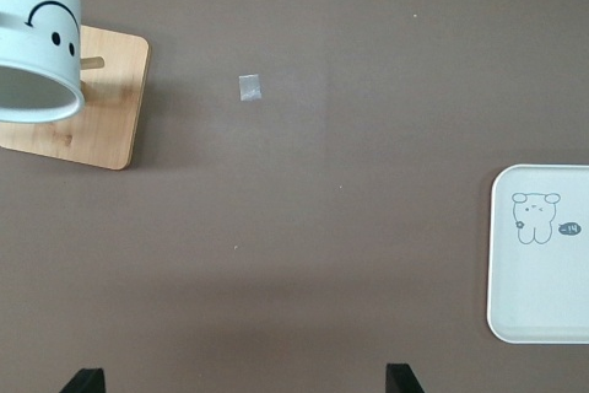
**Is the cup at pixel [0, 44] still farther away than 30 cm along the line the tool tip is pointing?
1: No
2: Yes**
1: No

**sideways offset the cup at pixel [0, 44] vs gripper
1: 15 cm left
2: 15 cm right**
1: 15 cm left

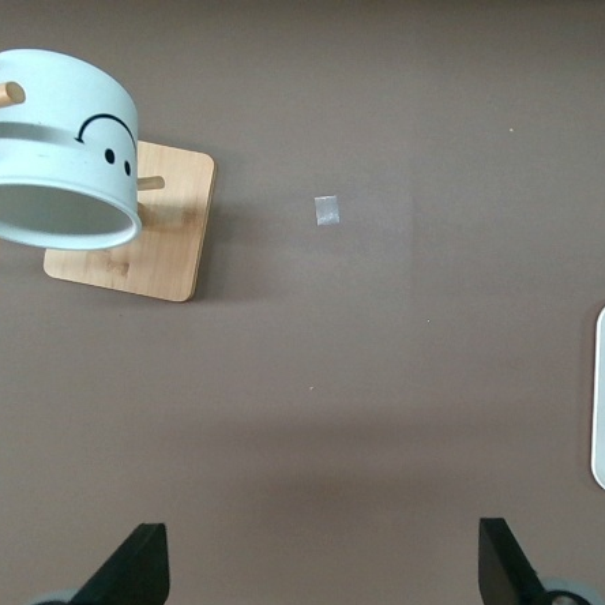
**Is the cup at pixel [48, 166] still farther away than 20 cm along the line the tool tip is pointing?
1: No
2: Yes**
1: No

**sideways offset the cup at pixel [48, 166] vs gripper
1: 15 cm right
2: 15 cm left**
2: 15 cm left

